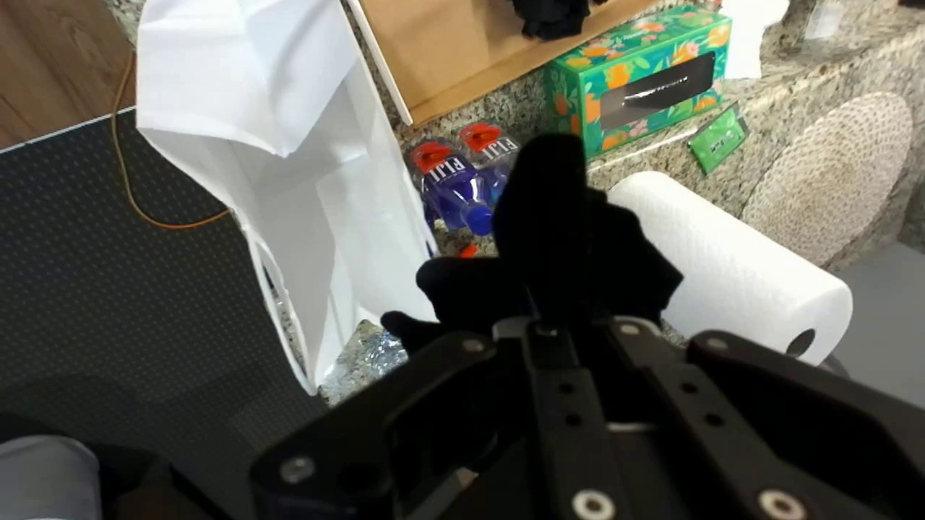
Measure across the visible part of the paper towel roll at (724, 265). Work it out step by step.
Actual span ≈ 13.9 cm
Opposite edges: (683, 334), (748, 227)
Span in the image = √((748 − 683)² + (334 − 227)²) = 125 px
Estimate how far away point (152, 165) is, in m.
1.35
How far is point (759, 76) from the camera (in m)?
0.79
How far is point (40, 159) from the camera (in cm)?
125.1
